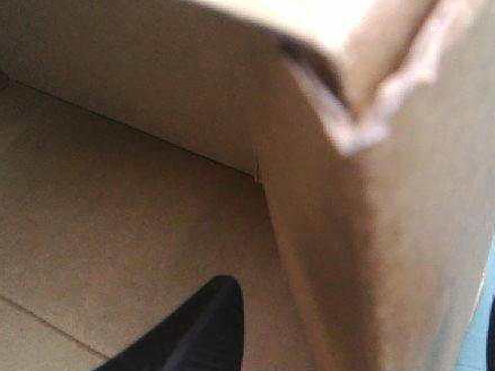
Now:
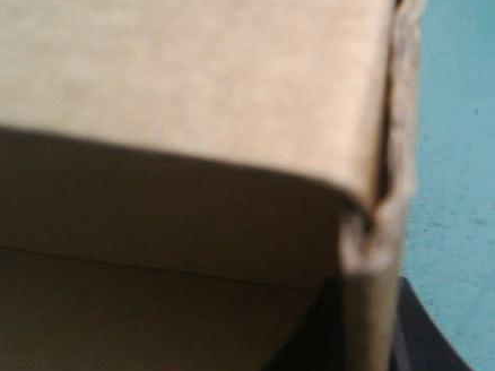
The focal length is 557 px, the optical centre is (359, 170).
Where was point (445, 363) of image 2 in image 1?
on the gripper
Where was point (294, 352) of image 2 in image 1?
on the gripper
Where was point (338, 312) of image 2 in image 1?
on the gripper
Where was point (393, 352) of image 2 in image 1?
on the gripper
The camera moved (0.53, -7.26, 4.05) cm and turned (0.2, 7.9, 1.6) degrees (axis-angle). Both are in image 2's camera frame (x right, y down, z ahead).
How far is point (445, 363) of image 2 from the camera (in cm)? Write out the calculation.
In image 1: it moves with the camera, so can't triangulate
Depth ~ 8.5 cm
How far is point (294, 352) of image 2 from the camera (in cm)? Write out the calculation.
In image 1: it moves with the camera, so can't triangulate
Depth ~ 8.7 cm
